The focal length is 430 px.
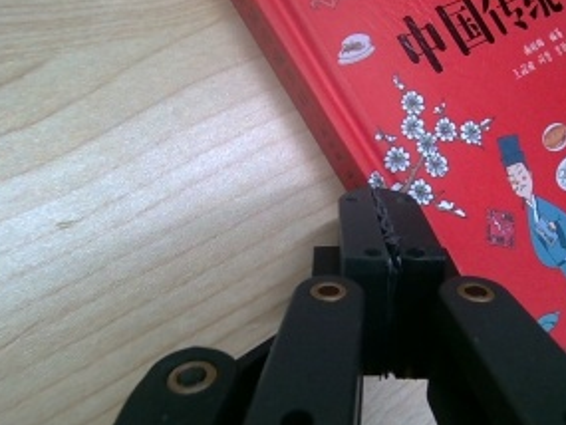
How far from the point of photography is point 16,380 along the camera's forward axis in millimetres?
85

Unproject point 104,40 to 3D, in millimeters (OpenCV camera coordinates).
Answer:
(-41, -40, 105)

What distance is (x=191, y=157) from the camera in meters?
0.104

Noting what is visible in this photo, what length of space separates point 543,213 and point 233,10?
105mm

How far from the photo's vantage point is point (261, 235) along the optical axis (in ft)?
0.343

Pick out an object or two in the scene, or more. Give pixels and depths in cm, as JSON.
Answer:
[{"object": "book", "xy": [547, 130], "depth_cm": 13.0}]

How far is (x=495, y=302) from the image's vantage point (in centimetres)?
6.4

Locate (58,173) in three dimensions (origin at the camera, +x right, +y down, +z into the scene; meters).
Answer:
(-0.046, -0.008, 0.095)

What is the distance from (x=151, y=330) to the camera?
0.305 ft

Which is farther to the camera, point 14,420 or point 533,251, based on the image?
point 533,251

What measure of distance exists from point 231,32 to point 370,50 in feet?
0.121

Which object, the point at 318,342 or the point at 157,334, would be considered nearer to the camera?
the point at 318,342

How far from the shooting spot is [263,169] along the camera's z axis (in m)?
0.109

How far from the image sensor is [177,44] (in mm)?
110

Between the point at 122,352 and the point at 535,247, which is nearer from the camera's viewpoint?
the point at 122,352

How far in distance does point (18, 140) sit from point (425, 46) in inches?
4.01

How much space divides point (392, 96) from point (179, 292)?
0.069 m

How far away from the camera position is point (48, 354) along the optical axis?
8.7 centimetres
